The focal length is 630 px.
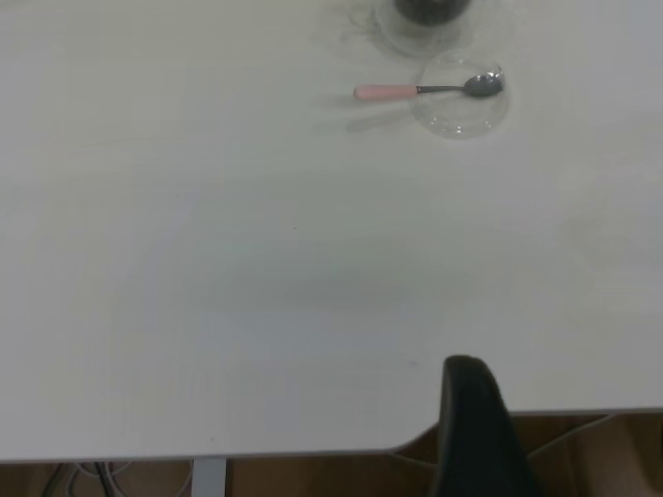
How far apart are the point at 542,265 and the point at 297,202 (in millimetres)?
200

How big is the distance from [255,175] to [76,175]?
148 millimetres

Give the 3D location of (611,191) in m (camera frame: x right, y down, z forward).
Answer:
(0.222, -0.053, 0.522)

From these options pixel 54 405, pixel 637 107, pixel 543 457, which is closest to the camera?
pixel 54 405

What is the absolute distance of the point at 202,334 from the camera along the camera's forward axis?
0.47 m

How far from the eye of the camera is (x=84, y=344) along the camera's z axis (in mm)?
468

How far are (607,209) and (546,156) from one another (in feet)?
0.22

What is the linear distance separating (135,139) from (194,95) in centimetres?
6.6

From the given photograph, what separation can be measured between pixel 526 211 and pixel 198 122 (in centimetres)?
28.9

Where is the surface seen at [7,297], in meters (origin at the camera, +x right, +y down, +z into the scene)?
(-0.250, 0.032, 0.484)

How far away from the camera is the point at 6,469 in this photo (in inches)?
42.95

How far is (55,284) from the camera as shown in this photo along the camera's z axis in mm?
489

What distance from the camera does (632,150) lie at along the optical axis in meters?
0.54

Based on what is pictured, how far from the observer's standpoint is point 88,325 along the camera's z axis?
47.4 cm

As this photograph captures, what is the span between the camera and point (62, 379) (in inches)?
18.00

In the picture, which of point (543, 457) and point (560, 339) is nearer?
point (560, 339)

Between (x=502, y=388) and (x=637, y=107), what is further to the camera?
(x=637, y=107)

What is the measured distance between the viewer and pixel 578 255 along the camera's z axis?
0.50m

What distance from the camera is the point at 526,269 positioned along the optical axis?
493mm

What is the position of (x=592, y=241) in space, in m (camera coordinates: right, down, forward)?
(0.199, -0.011, 0.503)

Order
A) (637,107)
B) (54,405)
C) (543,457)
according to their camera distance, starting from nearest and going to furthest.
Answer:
(54,405), (637,107), (543,457)

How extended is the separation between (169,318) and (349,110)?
238 millimetres
